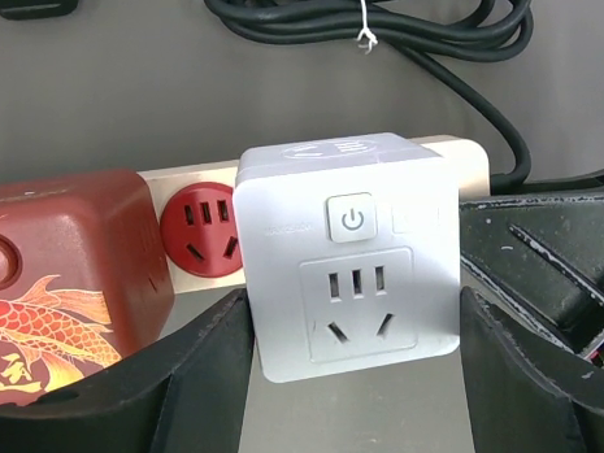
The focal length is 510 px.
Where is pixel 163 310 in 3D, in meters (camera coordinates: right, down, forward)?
(-0.048, 0.030, 0.182)

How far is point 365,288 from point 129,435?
78 millimetres

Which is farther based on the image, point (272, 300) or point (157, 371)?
point (272, 300)

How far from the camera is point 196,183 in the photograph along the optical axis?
193 mm

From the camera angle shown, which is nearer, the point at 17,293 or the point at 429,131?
the point at 17,293

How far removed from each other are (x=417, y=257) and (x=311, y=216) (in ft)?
0.104

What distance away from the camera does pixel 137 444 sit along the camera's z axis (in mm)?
72

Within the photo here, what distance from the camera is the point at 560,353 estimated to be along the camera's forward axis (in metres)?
0.091

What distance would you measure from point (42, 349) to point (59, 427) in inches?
4.09

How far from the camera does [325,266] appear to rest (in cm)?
13.2

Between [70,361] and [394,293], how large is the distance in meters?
0.092

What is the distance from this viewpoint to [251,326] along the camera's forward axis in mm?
139

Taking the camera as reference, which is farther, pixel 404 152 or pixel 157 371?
pixel 404 152

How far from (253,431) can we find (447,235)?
0.576ft

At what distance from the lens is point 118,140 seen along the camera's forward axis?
0.818 ft

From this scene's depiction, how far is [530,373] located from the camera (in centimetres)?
8.3

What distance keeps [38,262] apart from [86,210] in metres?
0.019

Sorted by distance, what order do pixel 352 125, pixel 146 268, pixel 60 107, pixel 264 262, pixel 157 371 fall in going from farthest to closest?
pixel 352 125
pixel 60 107
pixel 146 268
pixel 264 262
pixel 157 371

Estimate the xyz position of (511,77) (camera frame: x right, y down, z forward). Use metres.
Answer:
(0.127, -0.091, 0.297)

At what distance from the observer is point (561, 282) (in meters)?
0.179

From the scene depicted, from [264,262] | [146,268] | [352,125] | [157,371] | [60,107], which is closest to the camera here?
[157,371]

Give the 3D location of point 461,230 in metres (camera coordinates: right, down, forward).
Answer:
(0.062, 0.002, 0.191)

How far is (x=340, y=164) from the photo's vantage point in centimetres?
13.2
